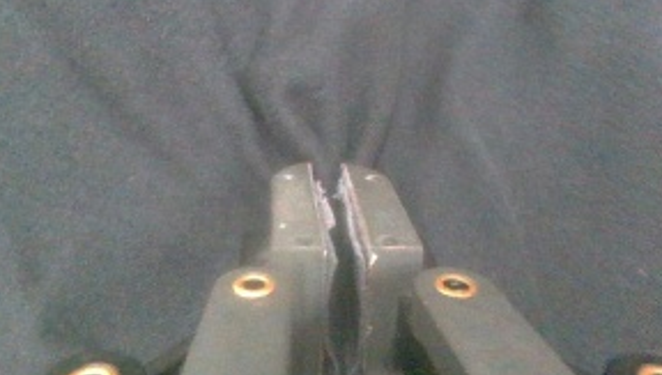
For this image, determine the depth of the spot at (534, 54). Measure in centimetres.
Roughly 17.5 centimetres.
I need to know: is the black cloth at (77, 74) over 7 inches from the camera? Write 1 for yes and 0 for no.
0
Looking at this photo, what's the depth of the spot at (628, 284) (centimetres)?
Roughly 14.8 centimetres.
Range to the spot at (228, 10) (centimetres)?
Roughly 16.1 centimetres.
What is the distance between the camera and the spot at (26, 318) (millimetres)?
Roughly 118 millimetres.
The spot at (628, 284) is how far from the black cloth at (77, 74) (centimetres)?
Roughly 17.4 centimetres.
